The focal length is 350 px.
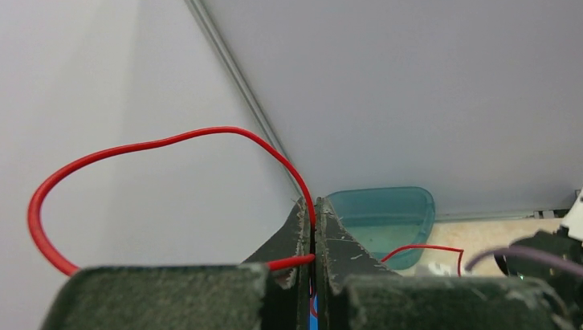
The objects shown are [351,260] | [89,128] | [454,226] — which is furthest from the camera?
[454,226]

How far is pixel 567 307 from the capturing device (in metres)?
0.324

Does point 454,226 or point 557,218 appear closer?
point 557,218

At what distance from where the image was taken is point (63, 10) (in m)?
0.636

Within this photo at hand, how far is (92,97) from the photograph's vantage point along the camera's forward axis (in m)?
0.659

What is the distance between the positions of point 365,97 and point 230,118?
359mm

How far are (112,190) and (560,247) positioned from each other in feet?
2.266

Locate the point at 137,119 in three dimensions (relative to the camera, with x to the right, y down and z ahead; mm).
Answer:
(-311, -93, 724)

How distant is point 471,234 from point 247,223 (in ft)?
1.866

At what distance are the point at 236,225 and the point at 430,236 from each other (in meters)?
0.501

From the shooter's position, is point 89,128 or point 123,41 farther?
point 123,41

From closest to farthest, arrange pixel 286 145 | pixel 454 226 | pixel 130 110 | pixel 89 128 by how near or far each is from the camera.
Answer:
1. pixel 89 128
2. pixel 130 110
3. pixel 454 226
4. pixel 286 145

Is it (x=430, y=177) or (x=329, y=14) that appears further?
(x=430, y=177)

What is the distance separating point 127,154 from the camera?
27.50 inches

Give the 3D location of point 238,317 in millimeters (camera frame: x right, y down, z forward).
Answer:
(-5, 15, 33)

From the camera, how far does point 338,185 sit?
1066mm

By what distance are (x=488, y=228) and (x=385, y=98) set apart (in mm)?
402

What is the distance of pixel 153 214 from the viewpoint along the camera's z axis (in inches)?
28.64

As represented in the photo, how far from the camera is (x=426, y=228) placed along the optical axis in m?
0.797

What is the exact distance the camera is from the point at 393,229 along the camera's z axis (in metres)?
0.954

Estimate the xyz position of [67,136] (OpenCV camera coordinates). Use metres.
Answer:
(-0.385, -0.048, 0.617)

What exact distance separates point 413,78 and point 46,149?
72.6cm

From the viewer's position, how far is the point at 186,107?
82.6 centimetres
